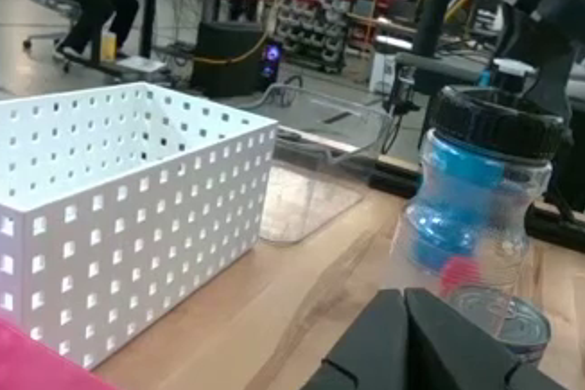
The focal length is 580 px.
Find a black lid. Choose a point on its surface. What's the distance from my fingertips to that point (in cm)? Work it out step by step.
Where the fingertips would meet: pixel (404, 310), depth ≈ 11.0 cm
Black lid: pixel (483, 119), depth ≈ 27.8 cm
Forward = object depth − fingertip depth = 27.8 − 11.0 = 16.8 cm
Right of the fingertips ≈ 5.3 cm
Down from the fingertips ≈ -6.2 cm
Distance = √(forward² + right² + down²) = √(16.8² + 5.3² + (-6.2)²) = 18.7 cm
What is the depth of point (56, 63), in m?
4.122
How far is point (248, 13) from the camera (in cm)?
479.1
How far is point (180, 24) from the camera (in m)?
4.948
